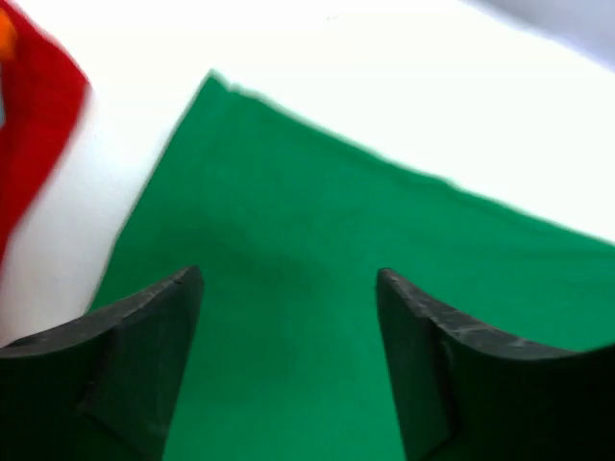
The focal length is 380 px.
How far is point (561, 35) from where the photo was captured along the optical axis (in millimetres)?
256

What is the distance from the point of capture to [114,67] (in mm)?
220

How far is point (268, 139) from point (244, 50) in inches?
2.35

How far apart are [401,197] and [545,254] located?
10.3 cm

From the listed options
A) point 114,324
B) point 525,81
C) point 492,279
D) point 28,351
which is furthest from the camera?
point 525,81

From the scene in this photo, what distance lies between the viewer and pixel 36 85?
20.1 cm

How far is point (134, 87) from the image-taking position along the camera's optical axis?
0.220m

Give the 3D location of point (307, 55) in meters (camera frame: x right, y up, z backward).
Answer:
(0.004, 0.113, -0.236)

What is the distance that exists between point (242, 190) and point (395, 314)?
129 mm

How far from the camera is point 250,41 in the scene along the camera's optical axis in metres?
0.232

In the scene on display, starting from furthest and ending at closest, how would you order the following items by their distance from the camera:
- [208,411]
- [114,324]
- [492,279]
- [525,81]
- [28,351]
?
[525,81], [492,279], [208,411], [114,324], [28,351]

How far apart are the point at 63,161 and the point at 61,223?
0.035 meters

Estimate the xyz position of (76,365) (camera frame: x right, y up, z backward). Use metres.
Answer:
(-0.042, -0.024, -0.070)

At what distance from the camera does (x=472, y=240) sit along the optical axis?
23.5 cm

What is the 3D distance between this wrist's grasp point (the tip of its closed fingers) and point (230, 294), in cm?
7.3

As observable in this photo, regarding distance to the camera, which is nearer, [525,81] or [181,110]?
[181,110]

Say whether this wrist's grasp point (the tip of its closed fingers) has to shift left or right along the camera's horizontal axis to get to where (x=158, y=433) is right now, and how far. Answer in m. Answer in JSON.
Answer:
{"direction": "left", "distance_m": 0.036}

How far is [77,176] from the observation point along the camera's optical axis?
21.0 centimetres

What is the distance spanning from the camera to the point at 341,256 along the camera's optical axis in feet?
0.731

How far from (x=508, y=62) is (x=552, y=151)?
2.66 inches

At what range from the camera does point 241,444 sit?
205mm

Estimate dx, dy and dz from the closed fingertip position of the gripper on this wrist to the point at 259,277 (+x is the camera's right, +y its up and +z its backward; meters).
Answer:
(-0.018, -0.008, -0.066)

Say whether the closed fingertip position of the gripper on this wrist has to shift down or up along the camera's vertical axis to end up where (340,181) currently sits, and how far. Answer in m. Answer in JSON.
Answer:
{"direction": "up", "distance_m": 0.049}

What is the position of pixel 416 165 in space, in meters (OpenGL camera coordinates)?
(0.074, 0.043, -0.238)

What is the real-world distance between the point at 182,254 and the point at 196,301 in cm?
7.1

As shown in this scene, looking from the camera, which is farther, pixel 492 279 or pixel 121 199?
pixel 492 279

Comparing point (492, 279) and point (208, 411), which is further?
point (492, 279)
